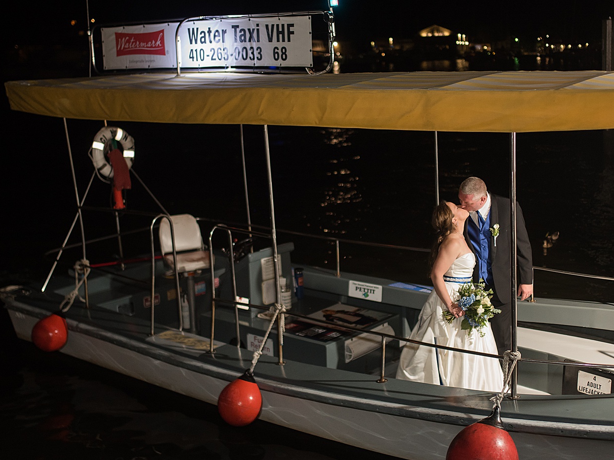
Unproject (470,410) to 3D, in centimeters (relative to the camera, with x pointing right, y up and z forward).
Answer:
(108, -119, 464)

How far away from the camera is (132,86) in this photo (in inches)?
255

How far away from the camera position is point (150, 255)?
7907 mm

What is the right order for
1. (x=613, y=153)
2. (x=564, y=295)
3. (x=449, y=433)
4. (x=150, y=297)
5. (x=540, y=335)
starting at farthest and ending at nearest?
(x=613, y=153) → (x=564, y=295) → (x=150, y=297) → (x=540, y=335) → (x=449, y=433)

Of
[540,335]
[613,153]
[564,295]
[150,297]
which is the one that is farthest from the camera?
[613,153]

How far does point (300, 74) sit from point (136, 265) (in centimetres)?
313

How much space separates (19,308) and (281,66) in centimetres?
382

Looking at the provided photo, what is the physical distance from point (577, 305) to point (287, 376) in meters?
2.75

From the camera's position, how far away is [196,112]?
5496mm

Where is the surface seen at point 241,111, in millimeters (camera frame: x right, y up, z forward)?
(-476, 870, 5235)

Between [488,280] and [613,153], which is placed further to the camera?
[613,153]

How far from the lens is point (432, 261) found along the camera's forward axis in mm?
5251

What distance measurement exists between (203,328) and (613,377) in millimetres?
3939

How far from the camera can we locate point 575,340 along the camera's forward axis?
6.18 meters

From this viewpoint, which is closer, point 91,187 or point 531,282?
point 531,282

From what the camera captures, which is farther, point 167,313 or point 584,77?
point 167,313

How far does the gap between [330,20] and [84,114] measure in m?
2.42

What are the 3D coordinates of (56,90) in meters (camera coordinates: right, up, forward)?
(-2.28, 1.27, 6.66)

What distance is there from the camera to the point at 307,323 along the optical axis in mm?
6723

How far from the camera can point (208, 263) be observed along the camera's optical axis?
7.87 meters

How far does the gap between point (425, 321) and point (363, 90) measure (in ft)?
6.57

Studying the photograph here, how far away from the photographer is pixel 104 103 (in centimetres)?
624

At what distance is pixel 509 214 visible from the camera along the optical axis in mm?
5373
